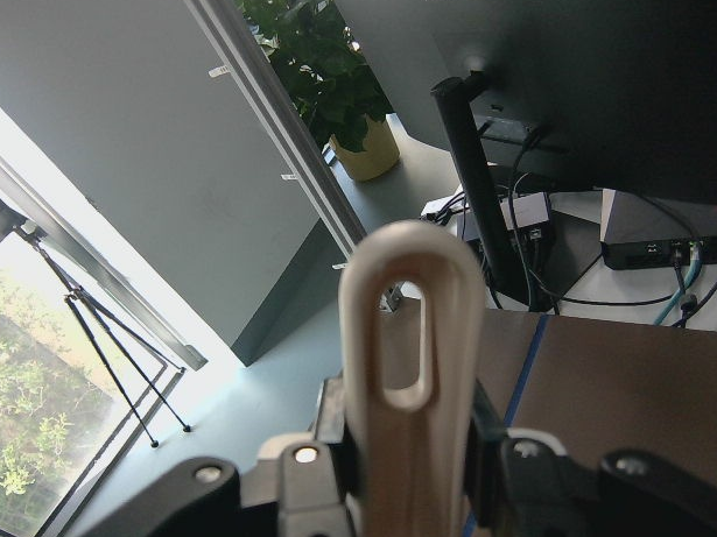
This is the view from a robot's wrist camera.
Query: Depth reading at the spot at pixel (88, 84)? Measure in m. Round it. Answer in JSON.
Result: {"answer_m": 1.5}
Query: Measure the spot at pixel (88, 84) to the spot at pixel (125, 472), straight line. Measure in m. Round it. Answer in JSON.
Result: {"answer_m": 1.3}
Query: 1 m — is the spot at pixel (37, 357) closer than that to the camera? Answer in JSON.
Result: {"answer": false}
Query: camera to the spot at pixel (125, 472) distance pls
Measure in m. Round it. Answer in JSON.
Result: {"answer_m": 1.9}
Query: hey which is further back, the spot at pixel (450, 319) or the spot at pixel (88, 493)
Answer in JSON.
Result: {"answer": "spot at pixel (88, 493)"}
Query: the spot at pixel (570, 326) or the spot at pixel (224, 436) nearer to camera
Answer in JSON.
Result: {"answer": "spot at pixel (570, 326)"}
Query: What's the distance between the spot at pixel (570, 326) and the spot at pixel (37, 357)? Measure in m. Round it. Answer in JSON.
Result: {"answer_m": 1.7}
